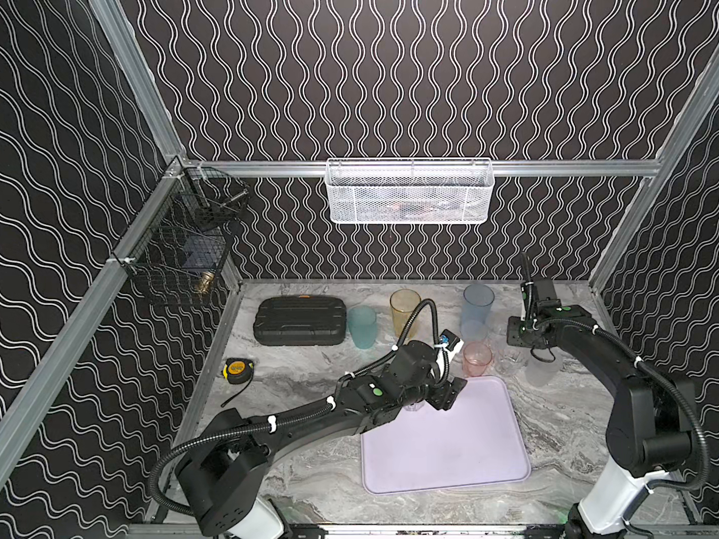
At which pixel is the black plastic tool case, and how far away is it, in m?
(281, 321), 1.040 m
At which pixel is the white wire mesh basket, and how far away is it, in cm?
(424, 198), 62.2 cm
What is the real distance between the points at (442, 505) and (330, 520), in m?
0.239
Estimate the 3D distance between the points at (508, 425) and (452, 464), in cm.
17.3
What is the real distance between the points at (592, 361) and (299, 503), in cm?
65.2
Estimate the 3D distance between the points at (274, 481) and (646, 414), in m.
0.732
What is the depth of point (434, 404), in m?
0.733
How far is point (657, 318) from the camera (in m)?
0.968
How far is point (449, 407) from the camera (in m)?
0.735
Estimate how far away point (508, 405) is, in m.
0.951
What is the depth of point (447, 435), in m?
0.901
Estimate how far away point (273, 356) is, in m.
1.064
